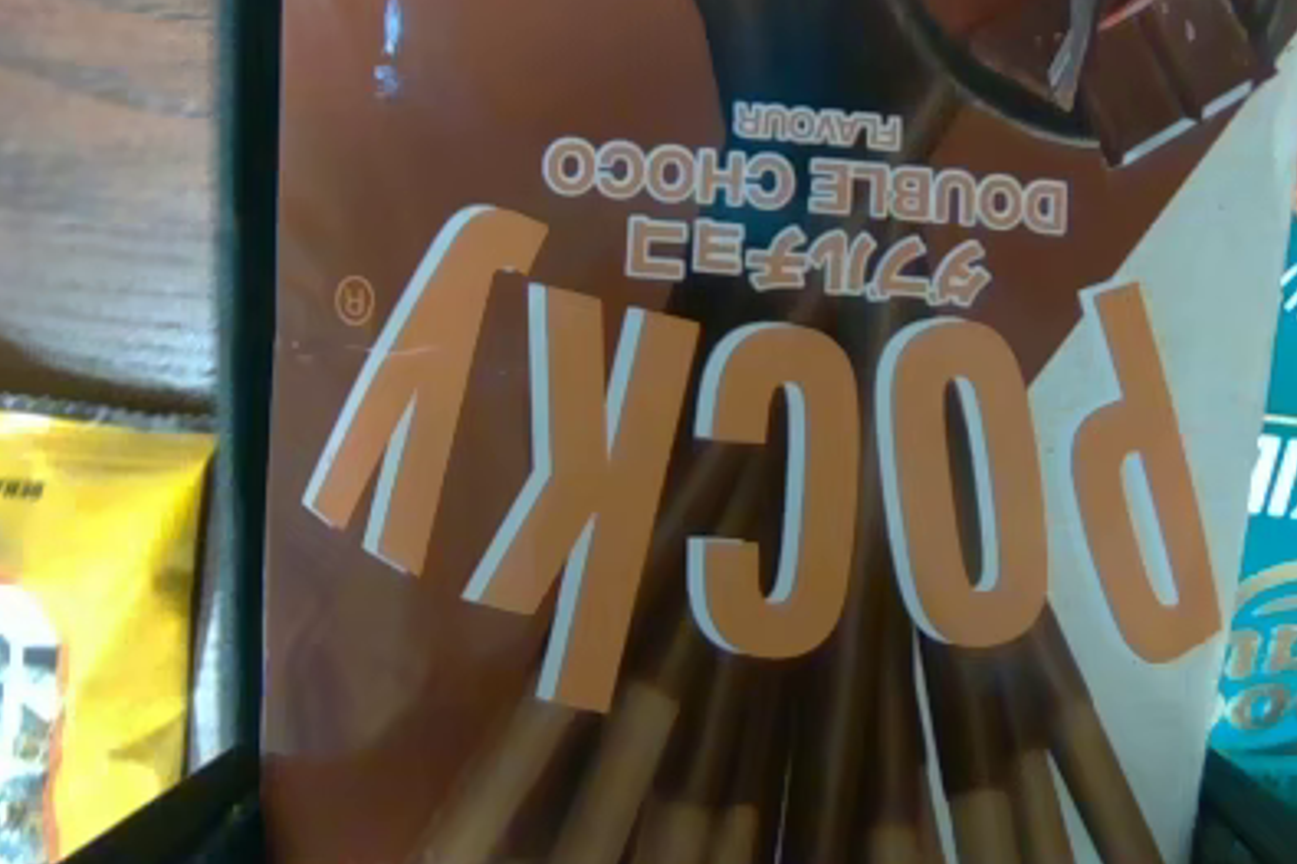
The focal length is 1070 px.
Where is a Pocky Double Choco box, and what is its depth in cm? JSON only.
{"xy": [796, 87], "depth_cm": 7.0}
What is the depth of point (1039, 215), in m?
0.07
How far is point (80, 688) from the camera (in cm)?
18.1
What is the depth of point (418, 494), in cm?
7.0
